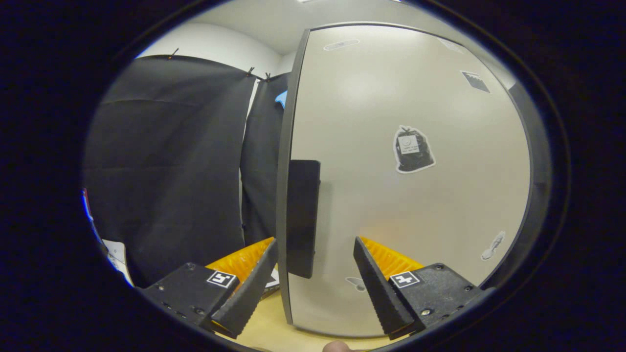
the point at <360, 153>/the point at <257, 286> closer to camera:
the point at <257, 286>
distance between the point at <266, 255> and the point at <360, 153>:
0.14m
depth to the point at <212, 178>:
0.68m
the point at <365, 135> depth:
0.15m
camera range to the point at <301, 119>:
0.18m
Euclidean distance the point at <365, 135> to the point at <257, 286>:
0.17m
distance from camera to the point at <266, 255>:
0.11m
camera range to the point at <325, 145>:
0.17m
